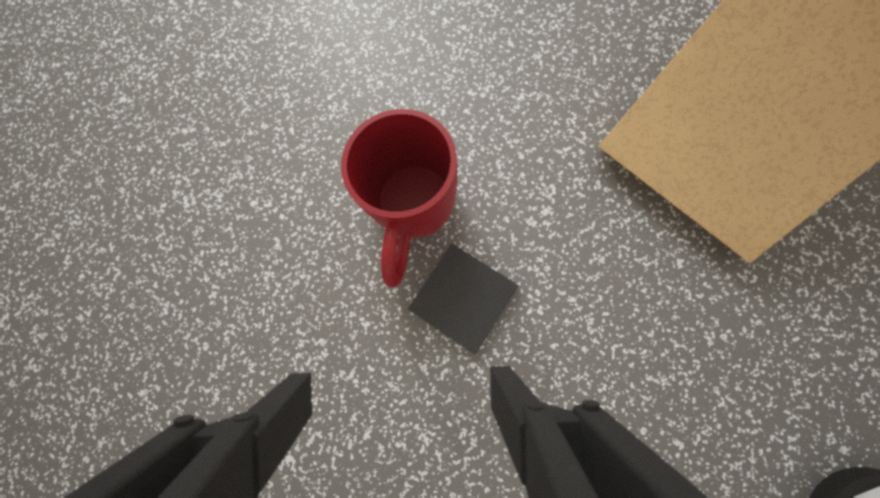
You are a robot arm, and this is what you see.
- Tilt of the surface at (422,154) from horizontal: 83°
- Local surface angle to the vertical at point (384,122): 2°
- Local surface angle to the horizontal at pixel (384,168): 82°
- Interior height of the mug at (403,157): 3.0 inches
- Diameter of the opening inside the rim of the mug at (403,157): 2.8 inches
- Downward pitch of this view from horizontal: 76°
